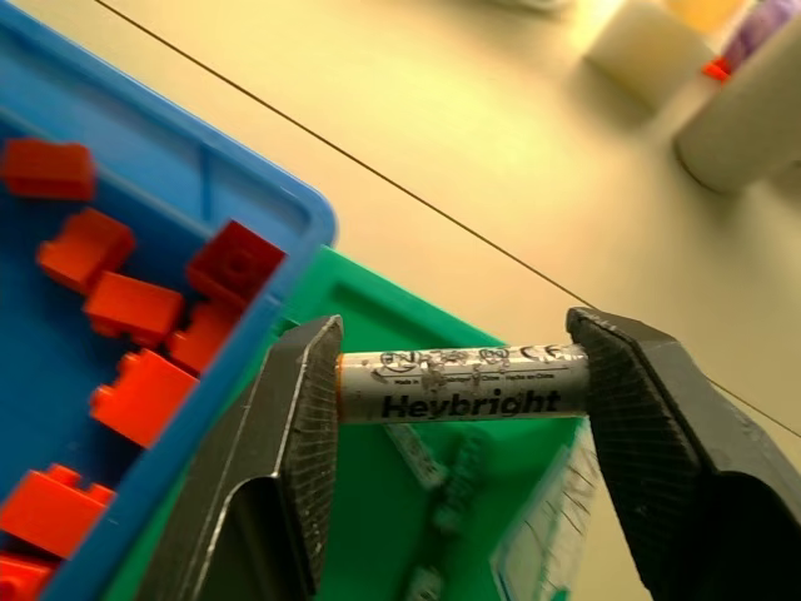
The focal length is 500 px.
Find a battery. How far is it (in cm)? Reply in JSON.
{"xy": [462, 385], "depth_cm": 9.4}
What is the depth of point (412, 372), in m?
0.095
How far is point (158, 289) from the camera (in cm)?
19.4
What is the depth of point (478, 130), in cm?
32.3
